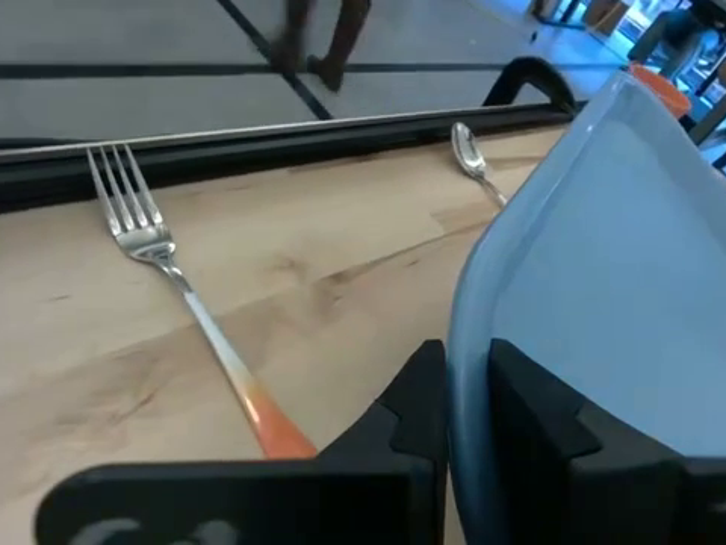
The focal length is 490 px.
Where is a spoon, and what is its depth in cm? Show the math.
Location: (468, 153)
Edge pixels: (454, 126), (489, 193)
Apparent span = √((489 - 454)² + (193 - 126)²) = 76 px
Real span ≈ 6.8 cm
Depth = focal length × real span / apparent span = 490 × 6.8 / 76 = 43.8 cm
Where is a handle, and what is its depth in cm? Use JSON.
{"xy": [283, 439], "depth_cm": 22.7}
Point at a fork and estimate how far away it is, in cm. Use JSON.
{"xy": [138, 229], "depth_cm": 26.5}
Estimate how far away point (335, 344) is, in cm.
27.3
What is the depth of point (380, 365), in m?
0.277
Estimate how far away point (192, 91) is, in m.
1.710
